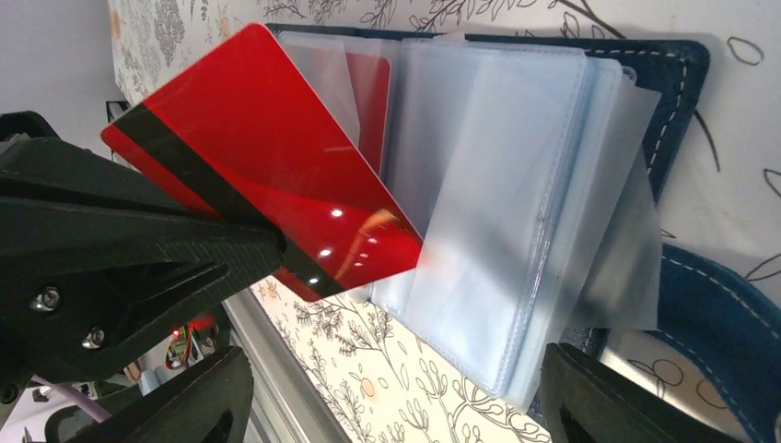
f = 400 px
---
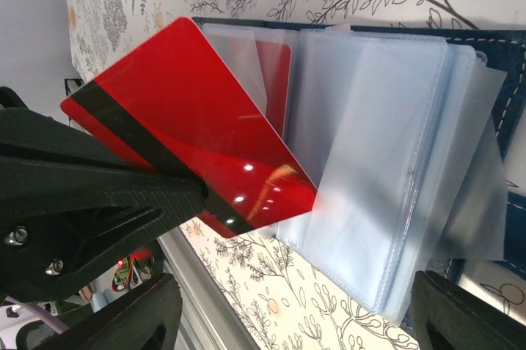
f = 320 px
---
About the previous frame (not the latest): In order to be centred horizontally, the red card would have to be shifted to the right.
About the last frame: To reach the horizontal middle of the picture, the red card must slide right.
